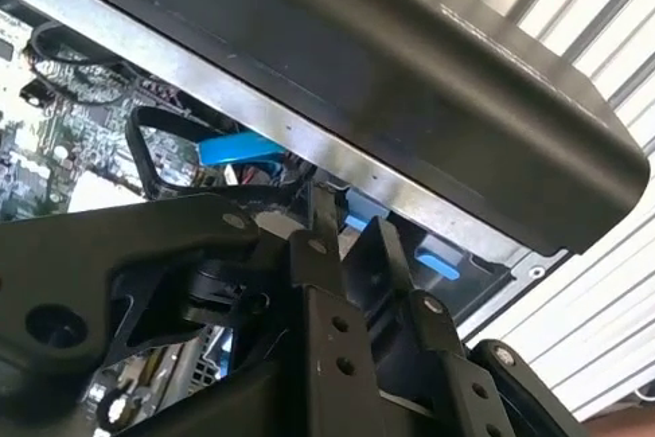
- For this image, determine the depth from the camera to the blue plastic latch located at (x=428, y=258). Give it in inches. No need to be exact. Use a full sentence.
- In this image, the depth of the blue plastic latch located at (x=428, y=258) is roughly 7 in.
